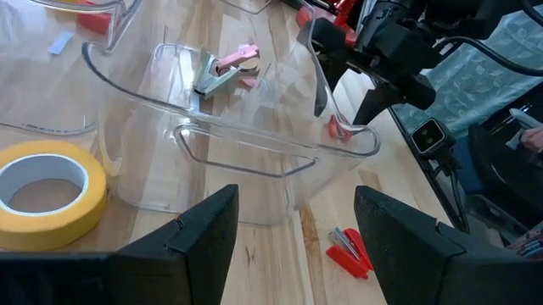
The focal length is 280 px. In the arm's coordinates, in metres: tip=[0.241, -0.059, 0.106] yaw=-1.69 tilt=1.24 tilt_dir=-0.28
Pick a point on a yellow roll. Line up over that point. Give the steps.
Yellow roll: pixel (44, 188)
Spot straight below the gripper: below the picture
Gap right in the picture ≈ -0.126 m
Gap up in the picture ≈ 0.050 m
Picture right, in the arm's axes = (cos(yaw), sin(yaw)) = (cos(-1.69), sin(-1.69)) = (-0.119, -0.993)
Picture up, in the arm's axes = (-sin(yaw), cos(yaw)) = (0.993, -0.119)
Move = gap right × picture right + gap up × picture up = -0.126 × (-0.119, -0.993) + 0.050 × (0.993, -0.119) = (0.065, 0.119) m
Goal = tip + move = (0.241, -0.059) + (0.065, 0.119) = (0.306, 0.060) m
Distance to move = √(0.065² + 0.119²) = 0.136 m
Lined up before the move (within 0.02 m)? 0.136 ≥ 0.02, so no
